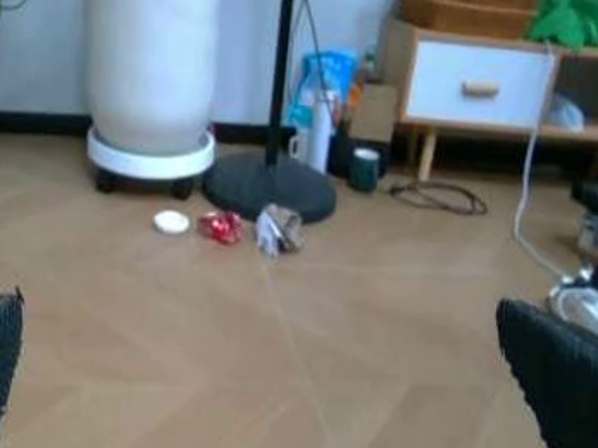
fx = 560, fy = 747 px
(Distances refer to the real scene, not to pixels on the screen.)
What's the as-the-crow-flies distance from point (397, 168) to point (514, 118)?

Approx. 0.39 metres

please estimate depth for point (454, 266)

Approx. 1.58 metres

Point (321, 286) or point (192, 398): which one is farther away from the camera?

Point (321, 286)

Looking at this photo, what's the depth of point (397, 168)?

Approx. 2.18 metres

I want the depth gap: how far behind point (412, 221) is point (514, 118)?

Approx. 0.27 metres

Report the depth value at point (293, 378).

Approx. 1.05 metres

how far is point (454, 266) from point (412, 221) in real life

Approx. 0.24 metres

